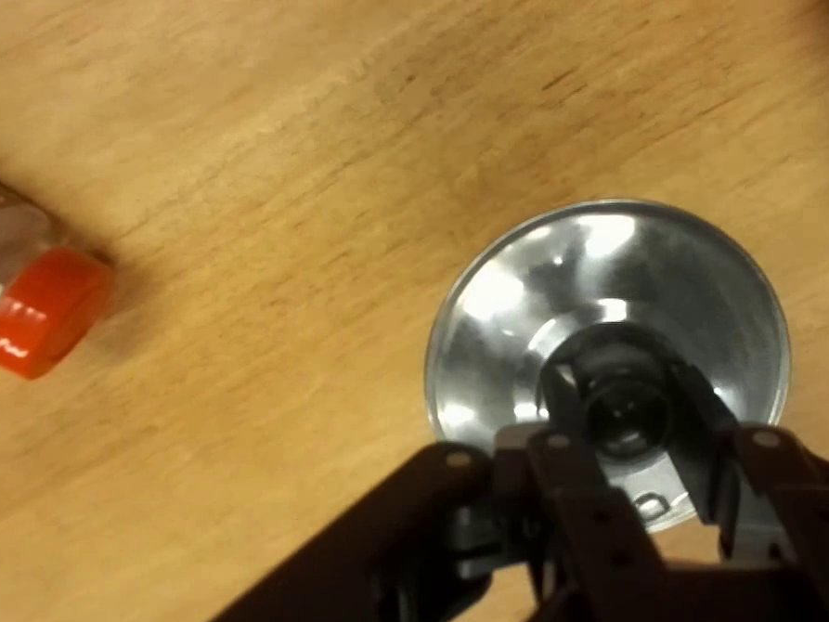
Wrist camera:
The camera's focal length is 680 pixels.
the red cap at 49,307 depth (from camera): 20.4 cm
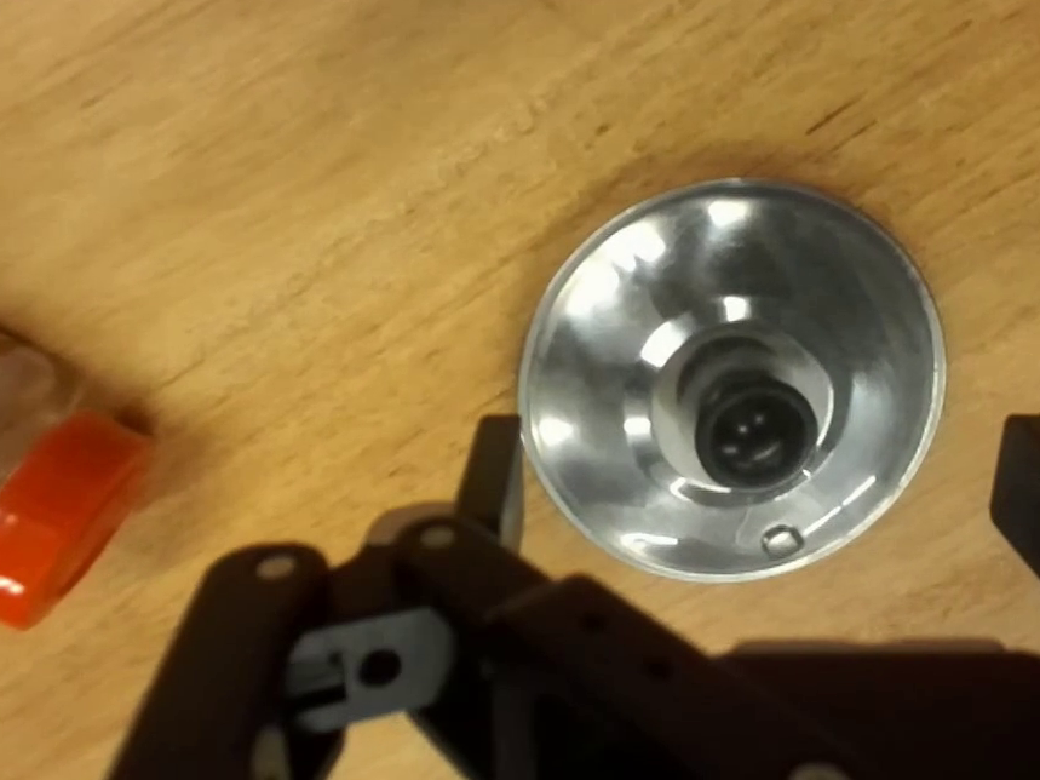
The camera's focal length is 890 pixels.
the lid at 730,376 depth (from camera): 18.2 cm
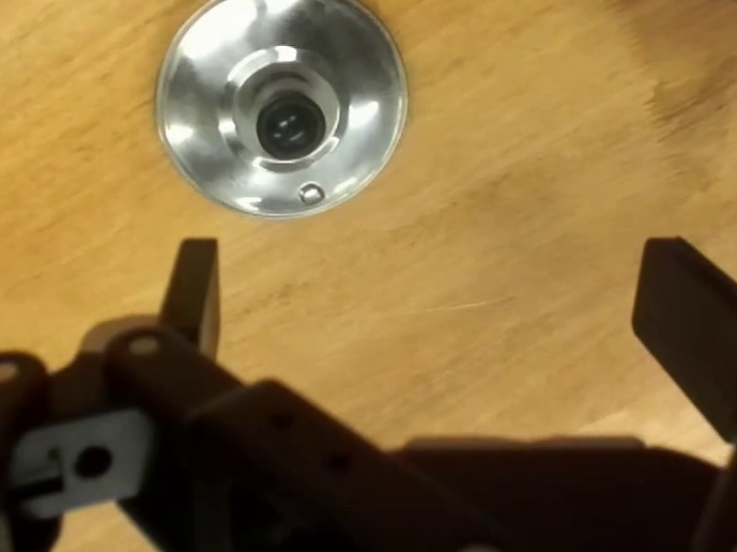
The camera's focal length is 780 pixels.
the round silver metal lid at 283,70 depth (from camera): 28.5 cm
